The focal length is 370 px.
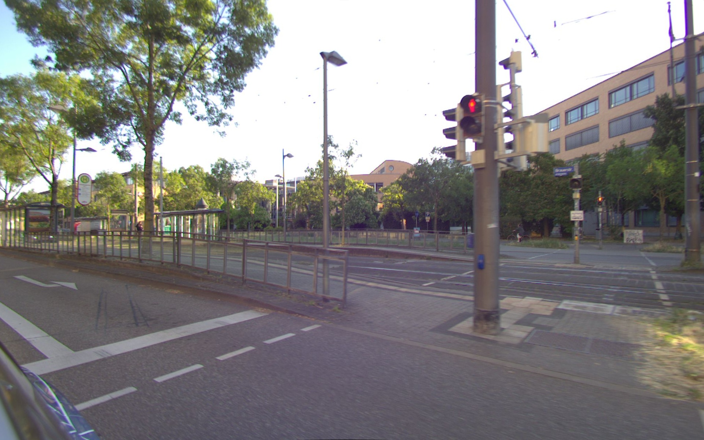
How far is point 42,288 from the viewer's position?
933 centimetres

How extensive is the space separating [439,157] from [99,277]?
85.8 feet

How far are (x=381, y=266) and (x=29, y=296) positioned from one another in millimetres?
9844

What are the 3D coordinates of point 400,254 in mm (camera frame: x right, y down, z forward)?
(2398, 1536, 16109)

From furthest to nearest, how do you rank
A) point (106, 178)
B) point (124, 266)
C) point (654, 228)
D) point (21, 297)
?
point (106, 178) > point (654, 228) > point (124, 266) > point (21, 297)

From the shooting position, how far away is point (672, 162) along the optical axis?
840 inches

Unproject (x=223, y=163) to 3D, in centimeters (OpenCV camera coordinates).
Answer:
(-923, -403, 2753)

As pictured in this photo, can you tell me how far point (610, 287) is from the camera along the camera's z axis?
320 inches

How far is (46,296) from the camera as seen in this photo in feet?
26.7

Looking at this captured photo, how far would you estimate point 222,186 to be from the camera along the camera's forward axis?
28.5 metres

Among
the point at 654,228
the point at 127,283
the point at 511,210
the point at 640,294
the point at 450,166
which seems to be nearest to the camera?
the point at 640,294

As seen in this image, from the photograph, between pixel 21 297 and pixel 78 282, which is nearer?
pixel 21 297

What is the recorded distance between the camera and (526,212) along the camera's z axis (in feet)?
110

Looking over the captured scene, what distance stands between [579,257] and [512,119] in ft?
55.7

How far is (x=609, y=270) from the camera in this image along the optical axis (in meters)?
11.5

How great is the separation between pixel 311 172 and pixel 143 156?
2251 cm

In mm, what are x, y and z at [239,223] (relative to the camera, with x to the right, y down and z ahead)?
(-19760, 768, 67533)

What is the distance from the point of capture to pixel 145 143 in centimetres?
1276

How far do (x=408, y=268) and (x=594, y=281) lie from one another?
544cm

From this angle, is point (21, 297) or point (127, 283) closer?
point (21, 297)

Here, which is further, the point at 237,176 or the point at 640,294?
the point at 237,176

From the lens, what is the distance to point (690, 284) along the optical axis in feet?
28.0

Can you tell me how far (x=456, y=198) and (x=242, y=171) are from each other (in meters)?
16.5
